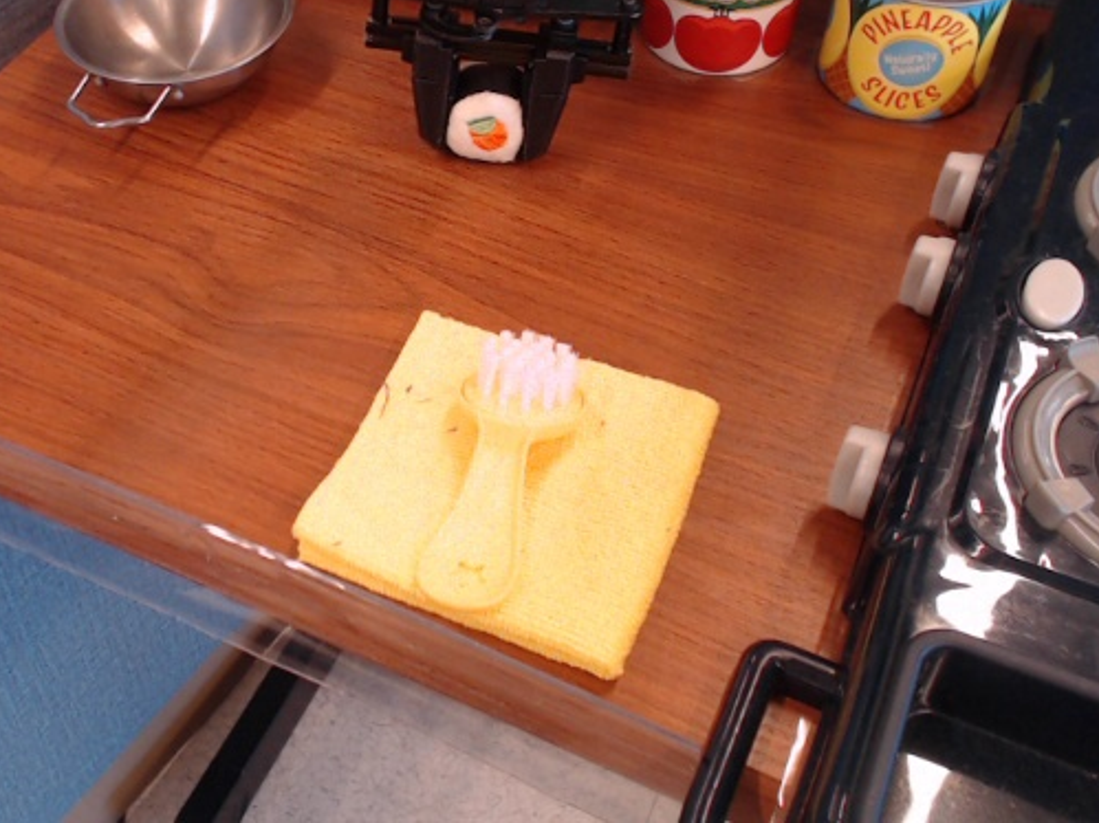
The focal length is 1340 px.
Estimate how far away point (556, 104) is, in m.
0.504
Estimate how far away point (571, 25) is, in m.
0.500
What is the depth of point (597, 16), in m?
0.486
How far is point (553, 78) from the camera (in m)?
0.497
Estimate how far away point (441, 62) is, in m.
0.501
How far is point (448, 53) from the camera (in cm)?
49.8
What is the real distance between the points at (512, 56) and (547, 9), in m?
0.027
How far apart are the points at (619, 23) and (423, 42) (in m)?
0.072
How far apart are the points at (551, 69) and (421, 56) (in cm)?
4.9
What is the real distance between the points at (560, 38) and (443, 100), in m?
0.050
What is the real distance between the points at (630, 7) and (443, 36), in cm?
7.0
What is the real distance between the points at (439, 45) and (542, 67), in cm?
3.9
